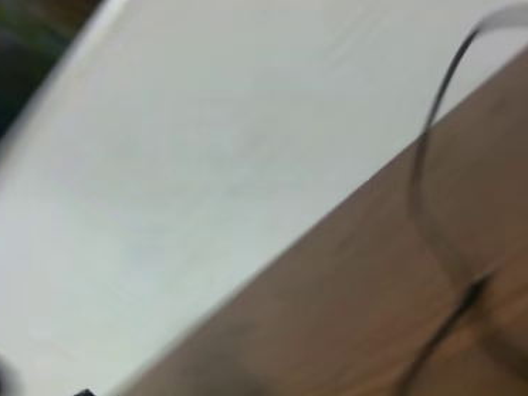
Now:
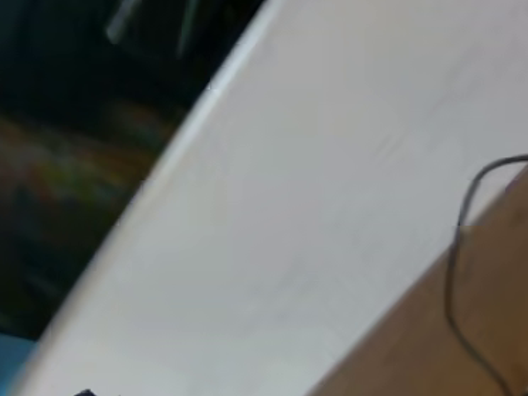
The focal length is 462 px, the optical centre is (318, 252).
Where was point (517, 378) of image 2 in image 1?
[469, 267]
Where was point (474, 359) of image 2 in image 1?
[428, 248]
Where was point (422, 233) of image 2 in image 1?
[394, 118]
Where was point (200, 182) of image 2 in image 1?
[153, 25]
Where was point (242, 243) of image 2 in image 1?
[197, 105]
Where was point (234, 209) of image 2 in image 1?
[191, 64]
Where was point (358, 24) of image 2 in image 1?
out of view
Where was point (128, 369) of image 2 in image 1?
[67, 232]
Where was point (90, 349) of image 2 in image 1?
[24, 207]
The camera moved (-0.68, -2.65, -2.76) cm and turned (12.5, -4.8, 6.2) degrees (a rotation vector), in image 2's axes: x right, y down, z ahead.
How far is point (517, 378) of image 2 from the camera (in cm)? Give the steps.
Same point in image 1: (469, 267)
Lens distortion: small
With the camera's turn undone = (469, 267) rotated by (-12.5, 4.8, -6.2) degrees = (525, 352)
Parallax in y = 352 - 378 = -26 px
Pixels from centre = 352 - 252 = 100 px
Depth = (focal length * move down - pixels from centre * move ahead) / parallax = (462 * (-2.65) - 100 * (-2.76)) / (-26) = (-1224.3 - (-276)) / (-26) = -948.3 / (-26) = 36.5 cm
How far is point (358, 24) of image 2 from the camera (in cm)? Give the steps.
Same point in image 1: out of view, so can't triangulate
Depth ≈ 52.5 cm
